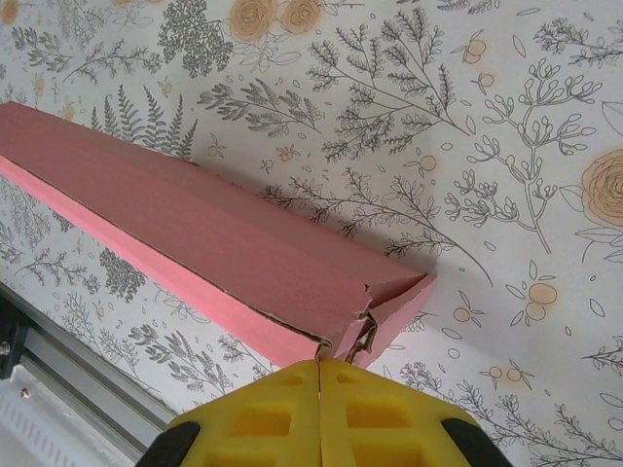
Does the spot at pixel (141, 44) lie farther from the camera than the spot at pixel (257, 120)? Return a boolean. True
Which of the spot at pixel (30, 208) and the spot at pixel (528, 31) is at the front, depth-wise? The spot at pixel (528, 31).
Find the distance between the spot at pixel (244, 38) and the camera. [inches] 11.0 inches.
